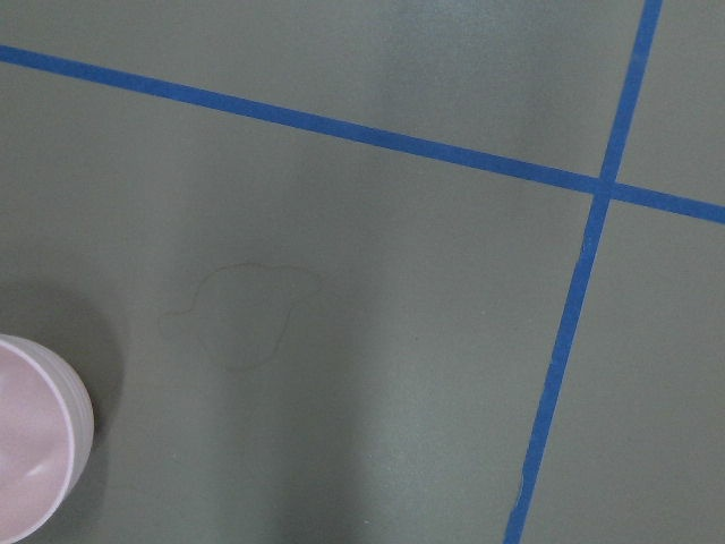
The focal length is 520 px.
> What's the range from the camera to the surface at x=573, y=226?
31.4 cm
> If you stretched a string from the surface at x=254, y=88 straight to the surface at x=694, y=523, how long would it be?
38.1 cm
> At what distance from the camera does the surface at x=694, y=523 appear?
32.0 cm
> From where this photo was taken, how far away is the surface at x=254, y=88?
32.1 cm
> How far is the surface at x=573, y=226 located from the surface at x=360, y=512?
22.2 cm
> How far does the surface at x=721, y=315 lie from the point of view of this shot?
31.2 cm
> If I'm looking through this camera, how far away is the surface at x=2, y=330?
34.1 cm
